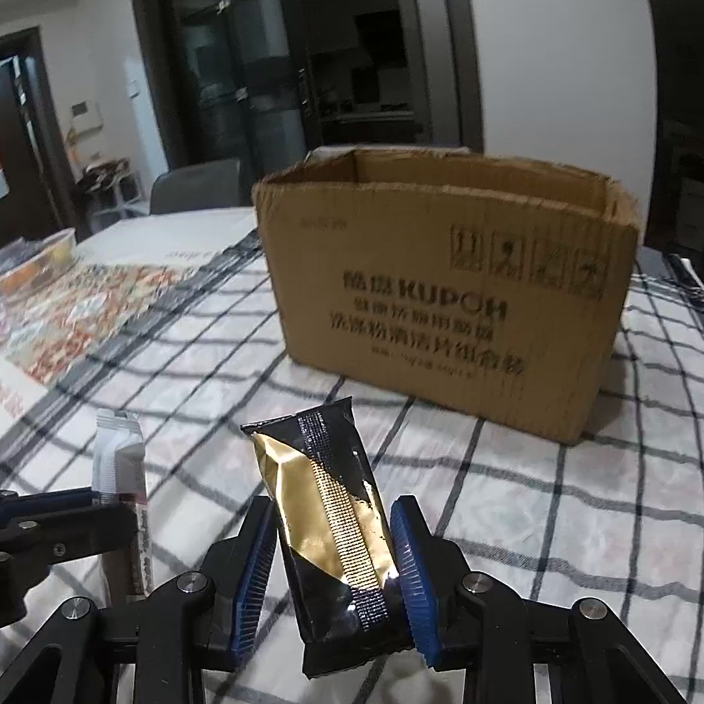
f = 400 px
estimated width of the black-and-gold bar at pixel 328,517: 3.1 cm
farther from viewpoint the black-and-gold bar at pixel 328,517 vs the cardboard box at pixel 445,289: the cardboard box
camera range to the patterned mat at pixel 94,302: 55.4 cm
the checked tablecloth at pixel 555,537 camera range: 19.1 cm
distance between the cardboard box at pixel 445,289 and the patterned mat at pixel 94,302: 57.3 cm
